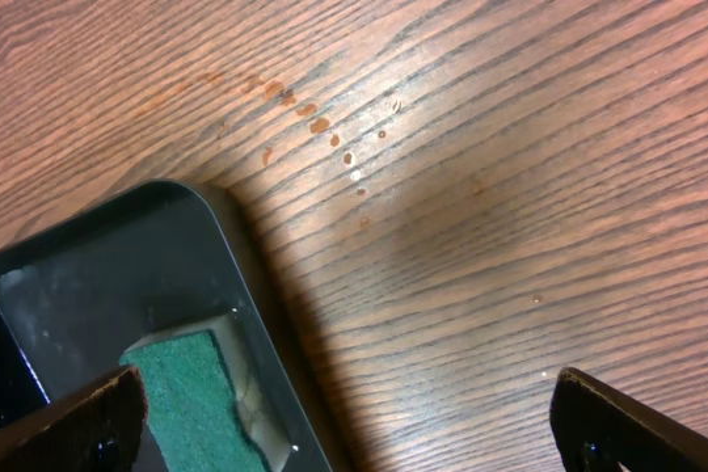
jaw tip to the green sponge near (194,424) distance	16.0 centimeters
